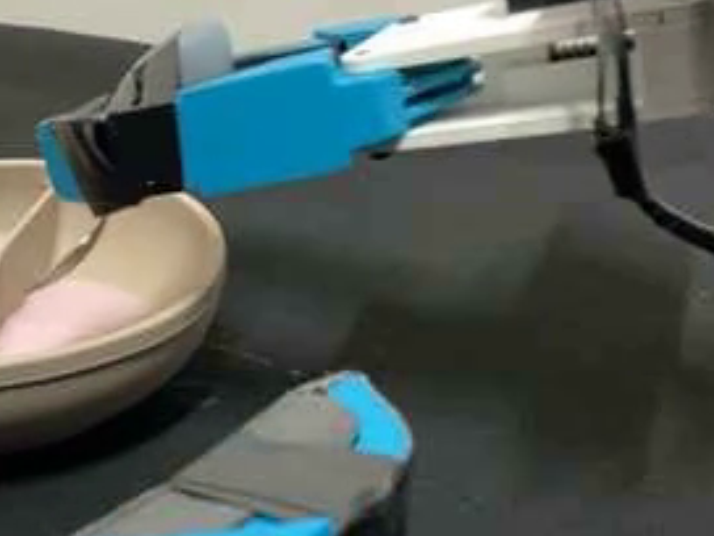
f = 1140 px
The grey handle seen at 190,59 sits 34.9 centimetres from the camera.
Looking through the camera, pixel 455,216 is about 55.3 centimetres away.
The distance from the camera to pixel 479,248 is 52.7 centimetres.
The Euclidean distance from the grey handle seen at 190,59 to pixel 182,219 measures 11.1 centimetres.
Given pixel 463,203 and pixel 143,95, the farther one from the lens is pixel 463,203.
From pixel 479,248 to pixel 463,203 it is 4.6 centimetres.
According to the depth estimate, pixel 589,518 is 37.2 centimetres from the camera.
